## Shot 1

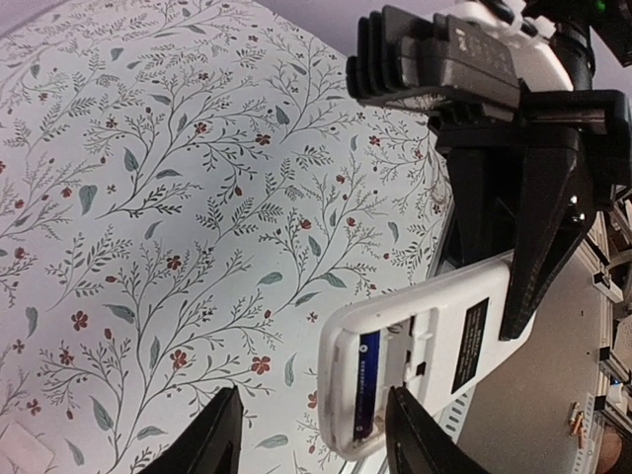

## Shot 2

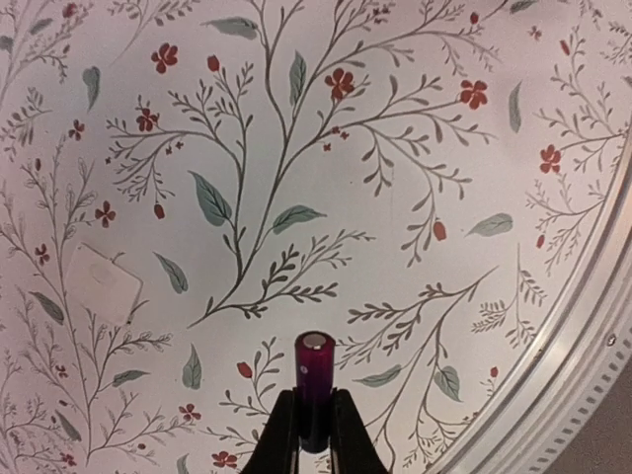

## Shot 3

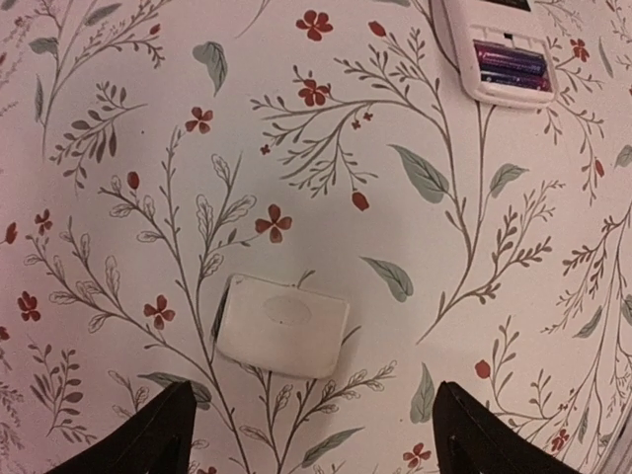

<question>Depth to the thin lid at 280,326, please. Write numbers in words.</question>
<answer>Thirteen centimetres.</answer>
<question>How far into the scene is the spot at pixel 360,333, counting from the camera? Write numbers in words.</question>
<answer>Fourteen centimetres.</answer>
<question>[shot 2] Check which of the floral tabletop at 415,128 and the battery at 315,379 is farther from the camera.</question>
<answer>The floral tabletop.</answer>
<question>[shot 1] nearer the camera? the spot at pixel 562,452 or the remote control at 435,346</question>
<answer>The remote control at 435,346.</answer>
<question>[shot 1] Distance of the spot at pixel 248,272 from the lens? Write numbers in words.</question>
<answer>Thirty-two centimetres.</answer>
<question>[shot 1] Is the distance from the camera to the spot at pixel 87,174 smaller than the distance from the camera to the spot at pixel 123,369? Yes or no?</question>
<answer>No.</answer>
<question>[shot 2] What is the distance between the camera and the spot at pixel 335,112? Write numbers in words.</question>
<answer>Sixteen centimetres.</answer>
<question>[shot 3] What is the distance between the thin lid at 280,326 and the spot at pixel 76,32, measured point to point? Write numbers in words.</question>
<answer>Eighteen centimetres.</answer>
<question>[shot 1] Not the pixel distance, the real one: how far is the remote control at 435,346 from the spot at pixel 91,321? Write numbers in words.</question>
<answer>Twenty-eight centimetres.</answer>
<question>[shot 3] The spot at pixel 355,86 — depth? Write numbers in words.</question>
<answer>Fourteen centimetres.</answer>
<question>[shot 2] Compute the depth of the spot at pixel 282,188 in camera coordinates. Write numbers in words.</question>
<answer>Seventeen centimetres.</answer>
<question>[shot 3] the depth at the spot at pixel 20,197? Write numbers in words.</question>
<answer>Thirteen centimetres.</answer>
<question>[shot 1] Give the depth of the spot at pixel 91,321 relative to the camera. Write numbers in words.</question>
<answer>Twenty-four centimetres.</answer>
